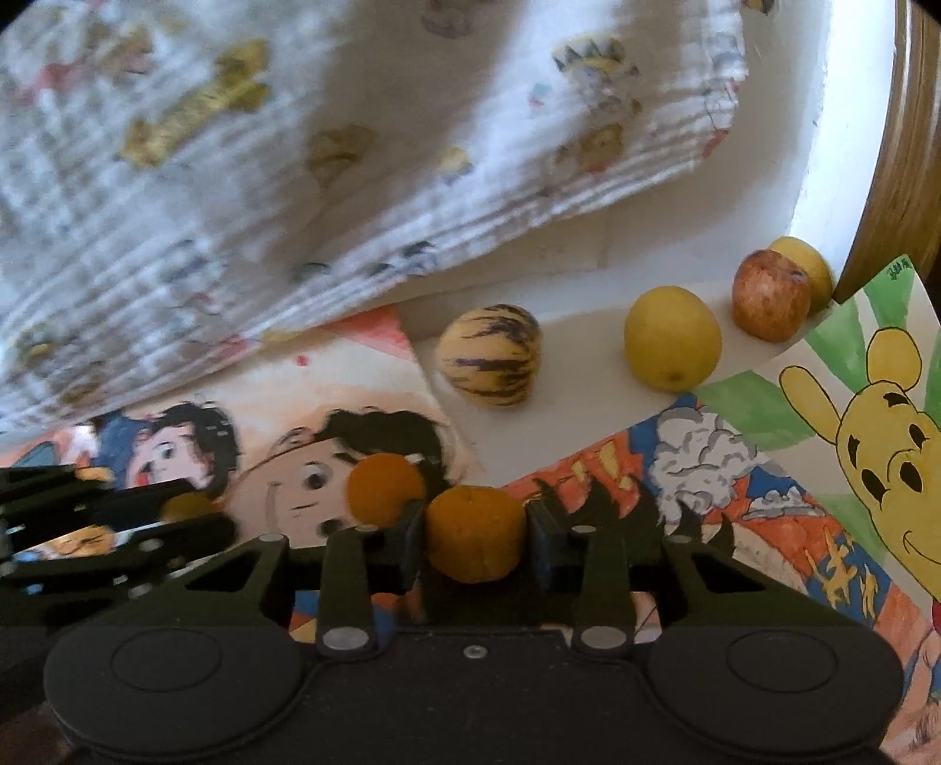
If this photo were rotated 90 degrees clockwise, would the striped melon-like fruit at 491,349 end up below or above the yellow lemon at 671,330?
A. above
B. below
A
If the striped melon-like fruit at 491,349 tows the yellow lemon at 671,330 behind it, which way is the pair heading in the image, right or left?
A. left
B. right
A
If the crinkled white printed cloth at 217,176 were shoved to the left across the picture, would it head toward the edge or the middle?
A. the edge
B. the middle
A
